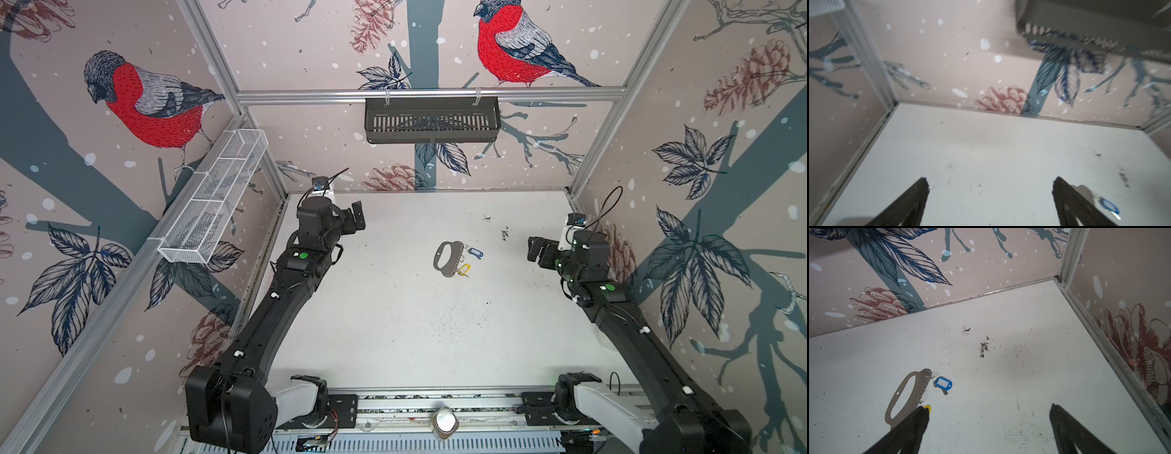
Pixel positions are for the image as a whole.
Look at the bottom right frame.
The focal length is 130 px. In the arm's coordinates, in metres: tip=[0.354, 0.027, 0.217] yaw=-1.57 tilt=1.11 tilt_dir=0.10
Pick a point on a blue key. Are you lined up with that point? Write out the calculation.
Blue key: pixel (943, 383)
Where the gripper would land if lowered straight down: (1008, 428)
Gap right in the picture ~ -0.158 m
Gap up in the picture ~ 0.092 m
Picture right, in the arm's axes = (cos(yaw), sin(yaw)) = (cos(-1.57), sin(-1.57)) = (0.001, -1.000)
Picture up, in the arm's axes = (-sin(yaw), cos(yaw)) = (1.000, 0.001)
Move = gap right * picture right + gap up * picture up = -0.158 * (0.001, -1.000) + 0.092 * (1.000, 0.001) = (0.092, 0.158) m
Target = tip + move = (0.354, 0.027) + (0.092, 0.158) = (0.446, 0.185) m
Distance to move = sqrt(0.092**2 + 0.158**2) = 0.183 m
Lined up (within 0.02 m)? 0.183 >= 0.02, so no
